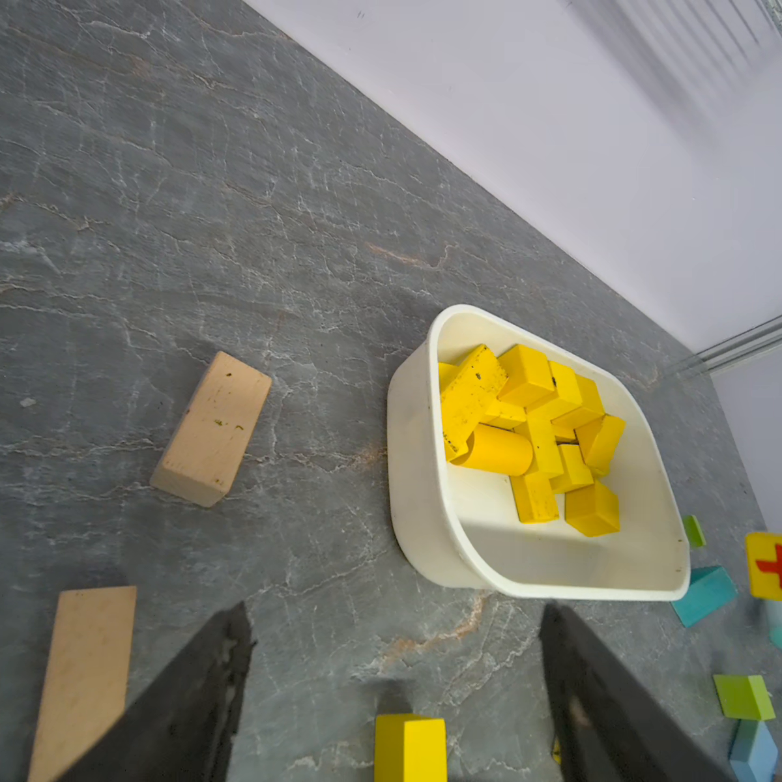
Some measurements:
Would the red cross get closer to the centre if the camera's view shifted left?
no
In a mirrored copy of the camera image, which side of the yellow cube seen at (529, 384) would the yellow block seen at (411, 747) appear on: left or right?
right
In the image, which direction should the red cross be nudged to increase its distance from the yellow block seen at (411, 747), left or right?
right
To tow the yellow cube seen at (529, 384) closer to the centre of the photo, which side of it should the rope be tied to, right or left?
left
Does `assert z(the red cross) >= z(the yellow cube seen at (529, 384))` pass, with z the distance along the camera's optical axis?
no
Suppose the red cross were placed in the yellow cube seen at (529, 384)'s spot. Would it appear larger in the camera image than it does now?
no
